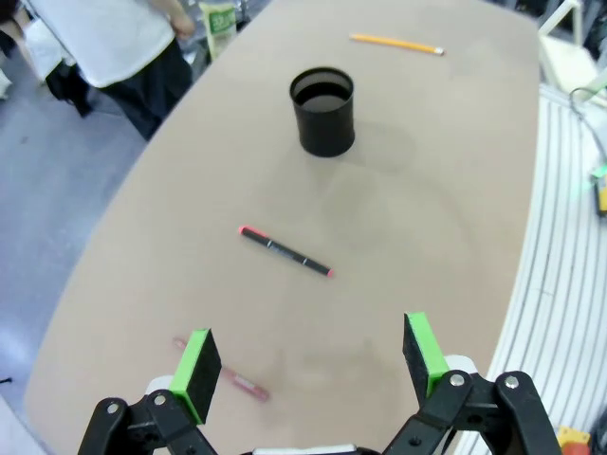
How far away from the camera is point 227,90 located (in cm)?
56.4

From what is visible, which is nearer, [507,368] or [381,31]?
[507,368]

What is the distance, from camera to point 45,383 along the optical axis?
1.346 feet

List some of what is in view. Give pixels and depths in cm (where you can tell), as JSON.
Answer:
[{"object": "brownish-pink pen", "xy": [238, 382], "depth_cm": 38.4}, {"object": "yellow pencil", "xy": [395, 43], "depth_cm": 55.7}, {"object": "black mesh pen holder", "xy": [322, 111]}]

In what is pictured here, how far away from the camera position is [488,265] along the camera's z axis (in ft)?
1.307

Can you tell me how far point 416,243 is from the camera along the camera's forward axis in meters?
0.422

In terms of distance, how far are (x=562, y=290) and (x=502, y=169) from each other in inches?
10.47

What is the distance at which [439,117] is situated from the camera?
48.9 cm

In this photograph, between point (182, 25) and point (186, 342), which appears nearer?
point (186, 342)

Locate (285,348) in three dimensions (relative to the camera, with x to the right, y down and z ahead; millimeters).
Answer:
(-24, 135, 397)

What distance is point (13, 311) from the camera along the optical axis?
1.543 m

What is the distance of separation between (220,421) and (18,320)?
2.011 m

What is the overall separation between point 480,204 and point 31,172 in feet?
8.953

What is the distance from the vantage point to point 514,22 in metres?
0.568

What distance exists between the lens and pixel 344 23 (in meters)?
0.600

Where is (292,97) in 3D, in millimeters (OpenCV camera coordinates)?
(-16, -177, 415)

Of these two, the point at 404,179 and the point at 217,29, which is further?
the point at 217,29

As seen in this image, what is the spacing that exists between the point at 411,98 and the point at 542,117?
39.4 cm
